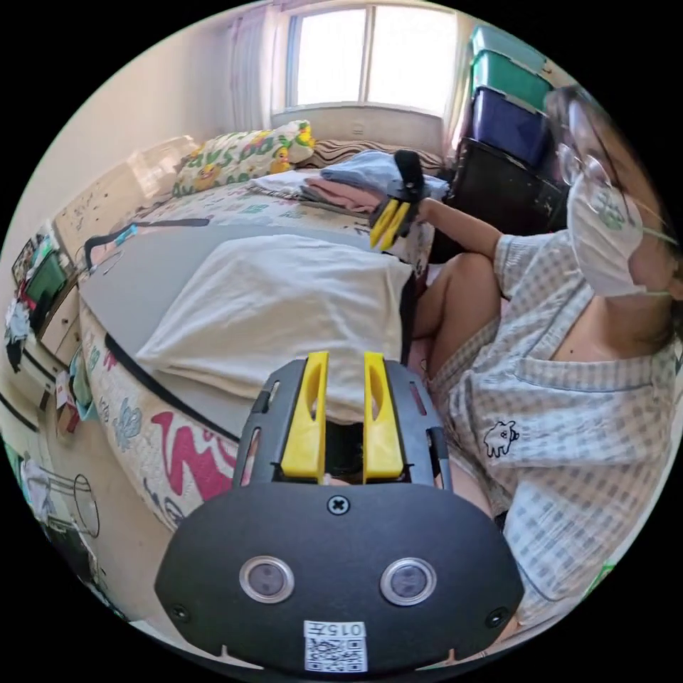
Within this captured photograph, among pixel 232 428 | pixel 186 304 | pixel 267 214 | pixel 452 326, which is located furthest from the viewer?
pixel 267 214

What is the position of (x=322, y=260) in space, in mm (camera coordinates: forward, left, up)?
(330, 39, 154)

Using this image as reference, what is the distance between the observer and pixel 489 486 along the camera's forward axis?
271mm

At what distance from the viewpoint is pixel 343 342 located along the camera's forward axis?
0.902 ft

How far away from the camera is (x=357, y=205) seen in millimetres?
591

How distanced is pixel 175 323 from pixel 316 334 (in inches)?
9.55

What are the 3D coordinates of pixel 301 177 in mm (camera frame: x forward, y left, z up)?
(779, 220, 867)

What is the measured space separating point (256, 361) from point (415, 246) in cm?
72.7

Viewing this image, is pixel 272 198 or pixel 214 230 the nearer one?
pixel 214 230

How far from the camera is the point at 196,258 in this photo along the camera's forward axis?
16.93 inches

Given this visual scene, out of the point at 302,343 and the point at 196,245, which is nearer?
the point at 302,343

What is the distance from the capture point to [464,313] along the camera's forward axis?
44.6 centimetres

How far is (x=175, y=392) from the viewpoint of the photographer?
234 mm

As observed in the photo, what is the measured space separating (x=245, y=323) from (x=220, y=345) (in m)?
0.048

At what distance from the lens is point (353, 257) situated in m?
0.345

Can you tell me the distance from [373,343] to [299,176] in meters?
1.067

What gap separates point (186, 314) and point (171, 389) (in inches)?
4.86

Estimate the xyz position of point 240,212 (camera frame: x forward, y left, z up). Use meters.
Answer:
(0.641, 0.427, 0.558)

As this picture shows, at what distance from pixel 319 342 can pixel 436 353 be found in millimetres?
401

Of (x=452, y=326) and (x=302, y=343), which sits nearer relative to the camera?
(x=302, y=343)

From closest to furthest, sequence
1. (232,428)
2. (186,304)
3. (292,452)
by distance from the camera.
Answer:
(292,452) → (232,428) → (186,304)

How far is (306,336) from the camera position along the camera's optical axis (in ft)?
0.895

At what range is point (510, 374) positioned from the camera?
0.919ft
